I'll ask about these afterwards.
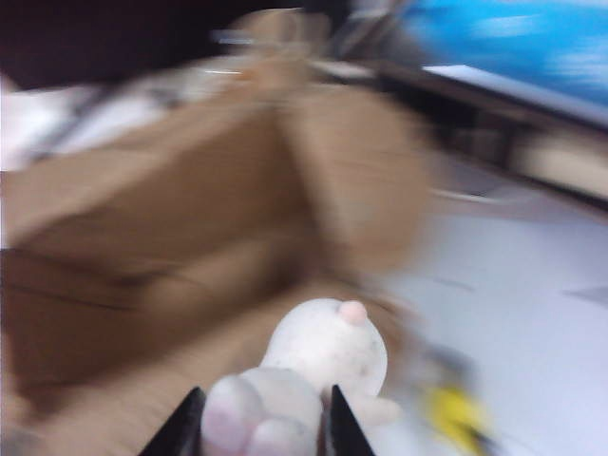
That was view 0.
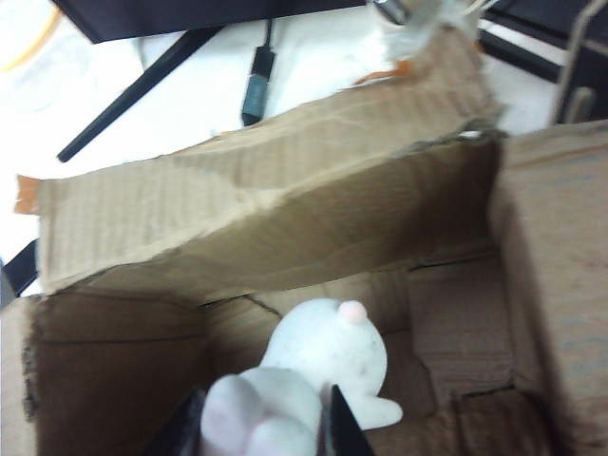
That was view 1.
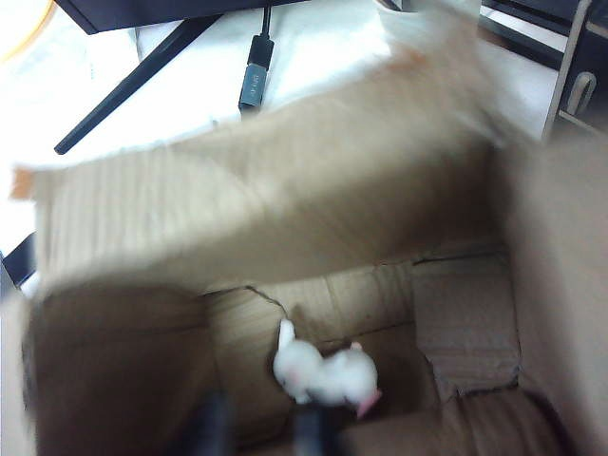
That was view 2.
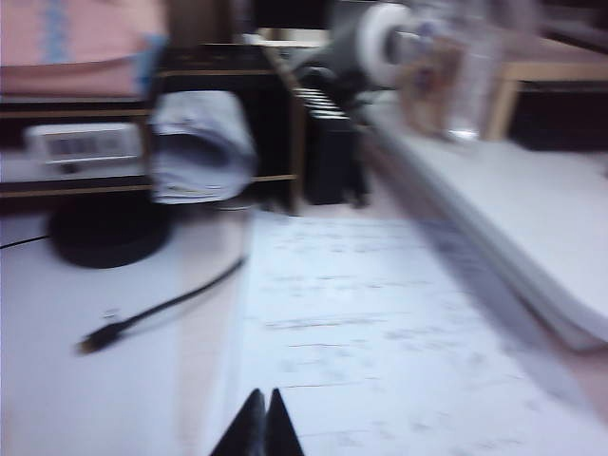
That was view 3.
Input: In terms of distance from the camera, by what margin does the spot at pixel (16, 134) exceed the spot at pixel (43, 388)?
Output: My estimate is 12.5 cm.
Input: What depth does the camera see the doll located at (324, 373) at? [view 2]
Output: About 24.5 cm.
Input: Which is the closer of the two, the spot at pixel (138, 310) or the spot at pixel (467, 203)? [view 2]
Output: The spot at pixel (467, 203) is closer to the camera.
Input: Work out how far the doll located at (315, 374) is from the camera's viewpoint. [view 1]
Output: The camera is 10.4 cm from the doll located at (315, 374).
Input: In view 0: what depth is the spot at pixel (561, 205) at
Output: Around 34.1 cm.
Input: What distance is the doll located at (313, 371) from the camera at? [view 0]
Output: Somewhere near 10.4 cm.
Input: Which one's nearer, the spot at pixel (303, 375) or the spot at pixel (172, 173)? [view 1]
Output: The nearer one is the spot at pixel (303, 375).
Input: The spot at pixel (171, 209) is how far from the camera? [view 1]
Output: It's roughly 18.1 cm from the lens.
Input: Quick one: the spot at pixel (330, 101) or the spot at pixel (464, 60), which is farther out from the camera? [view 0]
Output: It's the spot at pixel (464, 60).
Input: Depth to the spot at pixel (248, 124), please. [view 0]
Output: 24.2 cm, roughly.
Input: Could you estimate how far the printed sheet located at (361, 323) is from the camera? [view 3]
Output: About 30.2 cm from the camera.
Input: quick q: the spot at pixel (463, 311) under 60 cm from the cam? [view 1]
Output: yes
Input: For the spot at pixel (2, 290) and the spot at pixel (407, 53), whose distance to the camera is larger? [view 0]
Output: The more distant is the spot at pixel (407, 53).
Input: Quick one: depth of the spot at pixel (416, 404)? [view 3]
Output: 25.0 cm or so.
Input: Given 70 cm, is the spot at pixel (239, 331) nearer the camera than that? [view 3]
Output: yes
